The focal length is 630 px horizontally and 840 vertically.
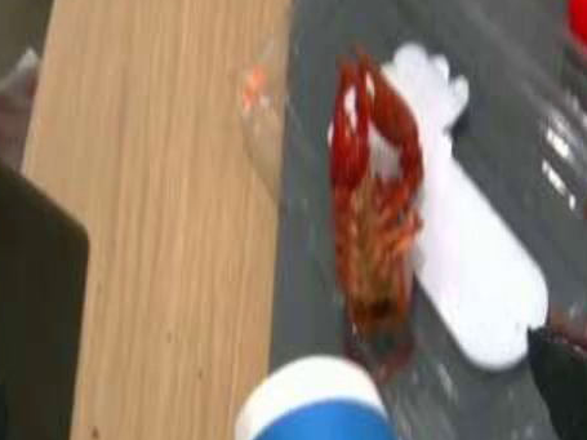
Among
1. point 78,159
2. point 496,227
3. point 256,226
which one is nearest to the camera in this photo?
point 496,227

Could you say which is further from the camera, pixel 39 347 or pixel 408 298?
pixel 39 347

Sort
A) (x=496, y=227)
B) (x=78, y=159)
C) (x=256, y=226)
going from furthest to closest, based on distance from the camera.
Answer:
(x=78, y=159), (x=256, y=226), (x=496, y=227)

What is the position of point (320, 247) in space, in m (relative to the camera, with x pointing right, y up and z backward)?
(0.012, -0.011, -0.317)

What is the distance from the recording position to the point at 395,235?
0.268 m

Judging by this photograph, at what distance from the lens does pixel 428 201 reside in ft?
0.943

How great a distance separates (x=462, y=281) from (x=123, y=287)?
0.215 metres

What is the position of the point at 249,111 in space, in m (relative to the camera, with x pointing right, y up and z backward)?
(-0.027, 0.047, -0.374)

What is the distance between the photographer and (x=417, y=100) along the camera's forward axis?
1.005 feet

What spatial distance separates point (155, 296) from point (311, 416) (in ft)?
0.576

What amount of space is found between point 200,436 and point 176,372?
0.116ft

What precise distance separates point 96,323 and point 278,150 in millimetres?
148

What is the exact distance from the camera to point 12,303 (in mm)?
351

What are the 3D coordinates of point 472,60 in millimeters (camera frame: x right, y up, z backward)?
(78, 52, -299)

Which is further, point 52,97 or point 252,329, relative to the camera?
point 52,97

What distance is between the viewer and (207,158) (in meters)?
0.383

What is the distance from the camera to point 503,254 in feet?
0.855

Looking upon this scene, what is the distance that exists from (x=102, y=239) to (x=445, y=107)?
0.235 m

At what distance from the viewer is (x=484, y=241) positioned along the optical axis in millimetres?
267

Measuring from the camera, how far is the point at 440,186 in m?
0.286

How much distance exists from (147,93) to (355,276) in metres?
0.223

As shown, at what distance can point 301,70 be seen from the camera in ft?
1.188
